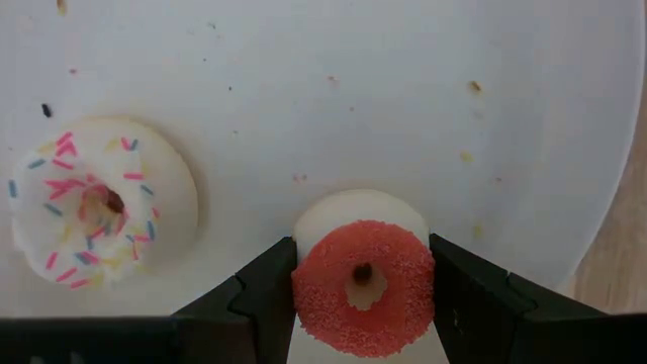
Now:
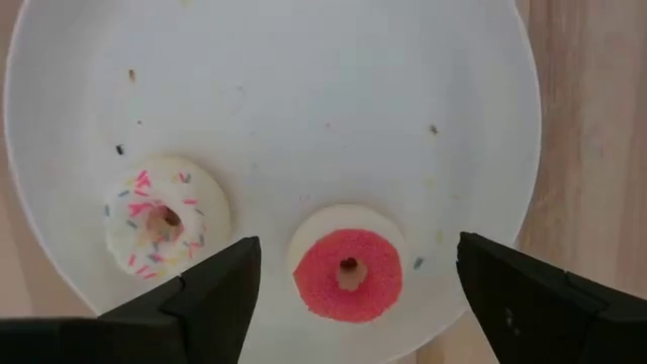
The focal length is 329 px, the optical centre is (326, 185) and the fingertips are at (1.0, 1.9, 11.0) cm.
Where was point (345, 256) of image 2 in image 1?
[357, 261]
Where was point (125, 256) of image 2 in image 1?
[43, 255]
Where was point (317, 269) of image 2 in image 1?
[318, 279]
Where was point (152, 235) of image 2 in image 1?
[86, 226]
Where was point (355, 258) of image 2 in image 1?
[370, 264]
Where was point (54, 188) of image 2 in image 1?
out of view
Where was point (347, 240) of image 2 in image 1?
[360, 237]
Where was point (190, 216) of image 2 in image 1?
[135, 198]
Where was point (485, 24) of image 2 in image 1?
out of view
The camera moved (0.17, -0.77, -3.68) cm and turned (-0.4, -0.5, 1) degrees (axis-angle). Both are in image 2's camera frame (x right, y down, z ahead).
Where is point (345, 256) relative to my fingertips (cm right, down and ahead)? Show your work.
In image 1: (357, 261)
Lens distortion: small
With the camera's turn undone = (357, 261) rotated by (0.4, 0.5, -1) degrees = (361, 258)
Disparity in x = 361 - 345 = 16 px
Pixels from centre = 361 - 326 = 35 px
Depth = (focal length · move right - pixels from centre · move ahead) / disparity = (329 · 0.17 - 35 · (-3.68)) / 16 = (55.93 - (-128.8)) / 16 = 184.73 / 16 = 11.5 cm
Right of the camera = (x - centre x) · depth / focal length = (345 - 326) · 11.5 / 329 = 0.7 cm
Down from the camera = (y - centre y) · depth / focal length = (256 - 185) · 11.5 / 329 = 2.5 cm
Offset = (right, down, depth) - fingertips = (0.7, 2.5, 11.5) - (1.0, 1.9, 11.0) = (-0.3, 0.6, 0.5) cm
Between the fingers? yes
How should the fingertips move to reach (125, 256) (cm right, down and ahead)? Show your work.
In image 1: (43, 255)
Lens distortion: small
With the camera's turn undone = (43, 255) rotated by (0.4, 0.5, -1) degrees = (50, 257)
Disparity in x = 50 - 125 = -75 px
Pixels from centre = 50 - 326 = -276 px
Depth = (focal length · move right - pixels from centre · move ahead) / disparity = (329 · 0.17 - (-276) · (-3.68)) / (-75) = (55.93 - 1015.68) / (-75) = -959.75 / (-75) = 12.8 cm
Right of the camera = (x - centre x) · depth / focal length = (125 - 326) · 12.8 / 329 = -7.8 cm
Down from the camera = (y - centre y) · depth / focal length = (256 - 185) · 12.8 / 329 = 2.8 cm
Offset = (right, down, depth) - fingertips = (-7.8, 2.8, 12.8) - (1.0, 1.9, 11.0) = (-8.8, 0.9, 1.8) cm
Between the fingers? no
